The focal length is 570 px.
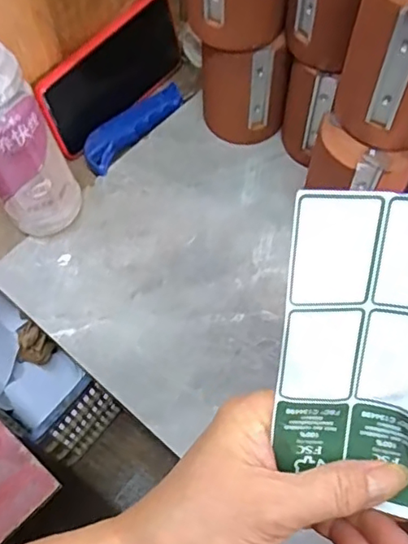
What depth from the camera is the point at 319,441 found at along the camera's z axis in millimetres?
249

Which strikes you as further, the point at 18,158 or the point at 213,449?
the point at 18,158

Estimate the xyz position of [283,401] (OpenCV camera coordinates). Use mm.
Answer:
(35, 58, 244)

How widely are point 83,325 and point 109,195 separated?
0.131 m

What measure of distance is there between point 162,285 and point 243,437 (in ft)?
0.878

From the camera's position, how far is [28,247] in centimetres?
51.7

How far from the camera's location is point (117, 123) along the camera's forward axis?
57.2cm

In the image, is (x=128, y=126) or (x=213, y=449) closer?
(x=213, y=449)

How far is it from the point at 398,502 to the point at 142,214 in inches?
14.18

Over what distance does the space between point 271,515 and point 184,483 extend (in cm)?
4.0

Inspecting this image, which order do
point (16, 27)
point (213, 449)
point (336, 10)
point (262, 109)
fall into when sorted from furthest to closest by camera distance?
point (262, 109) → point (16, 27) → point (336, 10) → point (213, 449)

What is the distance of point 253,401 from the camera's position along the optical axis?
25.6cm

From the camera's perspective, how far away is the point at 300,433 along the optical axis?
248 mm

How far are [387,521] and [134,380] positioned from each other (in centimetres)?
26.1

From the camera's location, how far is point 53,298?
1.619ft

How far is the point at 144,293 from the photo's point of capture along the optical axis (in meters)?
0.493

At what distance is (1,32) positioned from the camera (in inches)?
18.72

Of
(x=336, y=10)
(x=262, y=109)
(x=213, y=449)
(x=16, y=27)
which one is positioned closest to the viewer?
(x=213, y=449)

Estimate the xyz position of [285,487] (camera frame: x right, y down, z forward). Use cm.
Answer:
(3.4, 9.1, 22.6)

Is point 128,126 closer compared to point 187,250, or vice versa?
point 187,250

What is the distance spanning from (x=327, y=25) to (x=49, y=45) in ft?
0.763

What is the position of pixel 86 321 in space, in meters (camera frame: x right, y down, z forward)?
(-0.100, 0.044, 0.481)

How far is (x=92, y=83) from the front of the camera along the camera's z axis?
66.7 cm
